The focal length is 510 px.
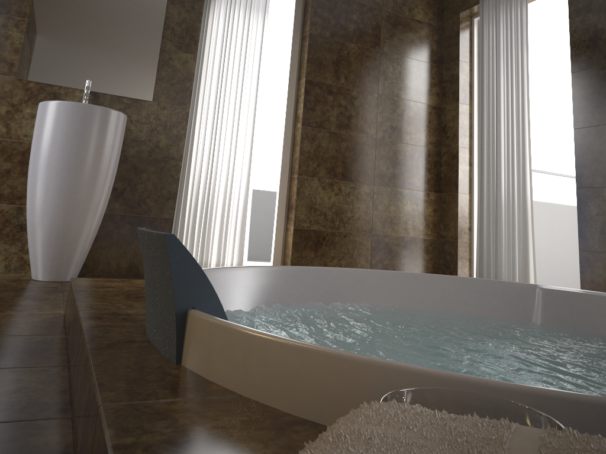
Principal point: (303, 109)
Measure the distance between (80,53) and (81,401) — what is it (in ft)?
8.55

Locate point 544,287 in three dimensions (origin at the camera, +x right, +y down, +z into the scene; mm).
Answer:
(947, 698, 2009)

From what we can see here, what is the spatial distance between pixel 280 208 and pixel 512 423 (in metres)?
3.29

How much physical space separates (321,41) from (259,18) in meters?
0.51

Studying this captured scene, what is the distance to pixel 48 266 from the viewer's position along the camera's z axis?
255cm

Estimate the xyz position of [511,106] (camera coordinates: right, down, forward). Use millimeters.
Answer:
(1439, -19, 3529)

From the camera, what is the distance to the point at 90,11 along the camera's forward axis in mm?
3167

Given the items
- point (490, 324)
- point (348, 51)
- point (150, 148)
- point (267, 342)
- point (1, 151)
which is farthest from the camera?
point (348, 51)

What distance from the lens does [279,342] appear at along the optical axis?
70 centimetres

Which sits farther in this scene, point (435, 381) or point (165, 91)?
point (165, 91)

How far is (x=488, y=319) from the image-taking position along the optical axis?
6.31 feet

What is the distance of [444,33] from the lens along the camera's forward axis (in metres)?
4.39

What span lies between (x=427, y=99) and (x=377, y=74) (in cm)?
51

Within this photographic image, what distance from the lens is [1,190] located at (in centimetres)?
281

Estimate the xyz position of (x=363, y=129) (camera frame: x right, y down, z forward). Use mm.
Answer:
(456, 154, 3886)

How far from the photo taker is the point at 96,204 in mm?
2668

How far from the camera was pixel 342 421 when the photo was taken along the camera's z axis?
374mm

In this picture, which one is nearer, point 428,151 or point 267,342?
point 267,342

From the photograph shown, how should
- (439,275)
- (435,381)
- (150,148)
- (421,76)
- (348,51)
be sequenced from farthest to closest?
(421,76) → (348,51) → (150,148) → (439,275) → (435,381)

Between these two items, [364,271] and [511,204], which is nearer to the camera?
[364,271]

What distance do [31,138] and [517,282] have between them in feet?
8.60

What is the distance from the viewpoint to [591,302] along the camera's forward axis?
6.09 ft

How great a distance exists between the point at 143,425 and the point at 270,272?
1.35 metres
